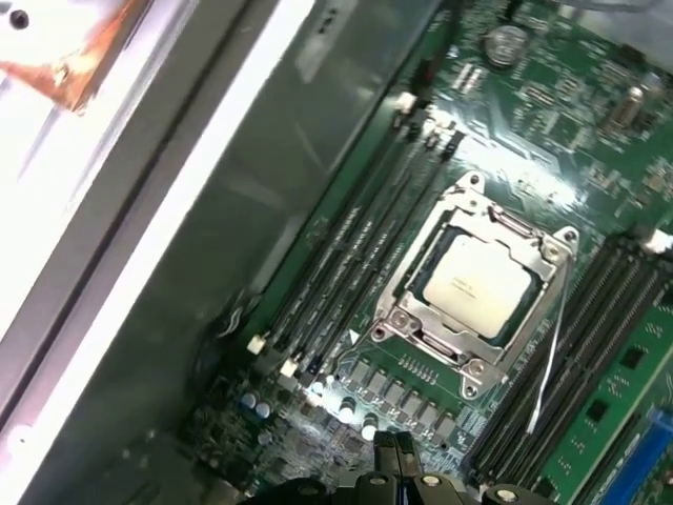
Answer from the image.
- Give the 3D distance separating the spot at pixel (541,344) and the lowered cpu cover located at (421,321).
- roughly 6.2 centimeters
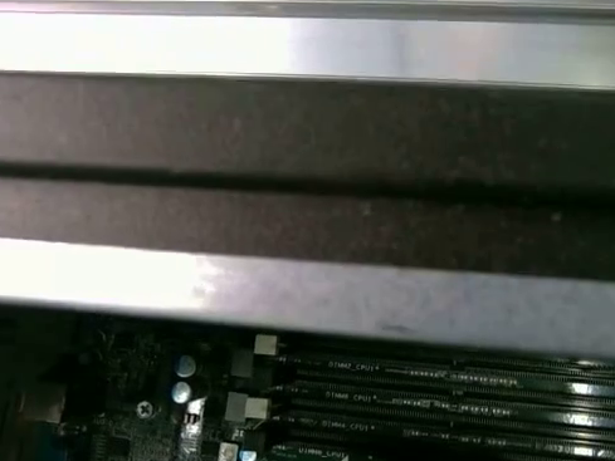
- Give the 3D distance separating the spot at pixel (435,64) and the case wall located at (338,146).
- roughly 20.6 centimeters
